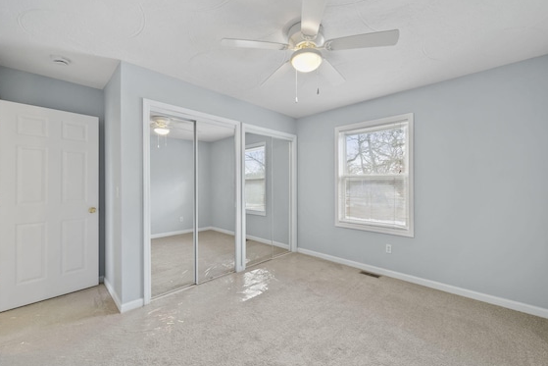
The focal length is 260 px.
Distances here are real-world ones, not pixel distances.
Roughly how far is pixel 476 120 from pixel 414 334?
2.32m

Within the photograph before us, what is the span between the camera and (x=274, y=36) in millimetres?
2152

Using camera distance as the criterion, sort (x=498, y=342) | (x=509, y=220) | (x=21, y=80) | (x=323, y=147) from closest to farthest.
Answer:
1. (x=498, y=342)
2. (x=509, y=220)
3. (x=21, y=80)
4. (x=323, y=147)

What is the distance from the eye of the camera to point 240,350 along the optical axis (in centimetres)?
196

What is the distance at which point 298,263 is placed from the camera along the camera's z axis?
13.2 ft

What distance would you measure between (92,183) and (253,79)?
7.61ft

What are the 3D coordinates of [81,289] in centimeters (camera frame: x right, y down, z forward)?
(-228, 128, 312)

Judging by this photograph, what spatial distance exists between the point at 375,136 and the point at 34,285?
4488mm

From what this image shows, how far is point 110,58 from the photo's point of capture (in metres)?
2.61

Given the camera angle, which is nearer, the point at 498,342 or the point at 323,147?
the point at 498,342

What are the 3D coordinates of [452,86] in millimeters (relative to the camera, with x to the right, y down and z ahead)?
(2080, -1112, 2911)

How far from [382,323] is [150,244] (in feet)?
8.10

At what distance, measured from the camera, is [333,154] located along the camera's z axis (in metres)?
4.13

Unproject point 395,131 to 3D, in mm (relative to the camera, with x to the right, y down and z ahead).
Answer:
(1684, -698, 3469)

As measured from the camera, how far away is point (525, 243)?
2.42m

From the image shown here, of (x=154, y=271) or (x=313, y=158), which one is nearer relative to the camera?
(x=154, y=271)

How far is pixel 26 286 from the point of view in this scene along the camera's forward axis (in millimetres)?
2775

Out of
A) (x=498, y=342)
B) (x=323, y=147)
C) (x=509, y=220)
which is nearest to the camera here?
(x=498, y=342)

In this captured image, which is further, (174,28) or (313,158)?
(313,158)

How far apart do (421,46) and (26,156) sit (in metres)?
4.05

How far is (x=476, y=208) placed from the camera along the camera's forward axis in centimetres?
272

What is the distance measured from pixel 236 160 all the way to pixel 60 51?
2.08m

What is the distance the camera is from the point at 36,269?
2.84m
